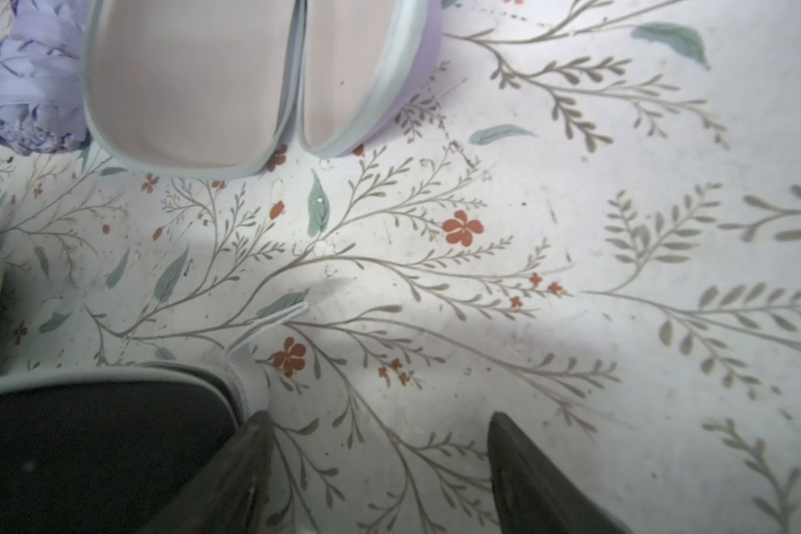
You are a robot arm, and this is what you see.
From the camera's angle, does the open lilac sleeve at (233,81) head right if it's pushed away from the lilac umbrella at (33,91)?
yes
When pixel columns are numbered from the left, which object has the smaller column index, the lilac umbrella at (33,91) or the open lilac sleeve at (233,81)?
the lilac umbrella
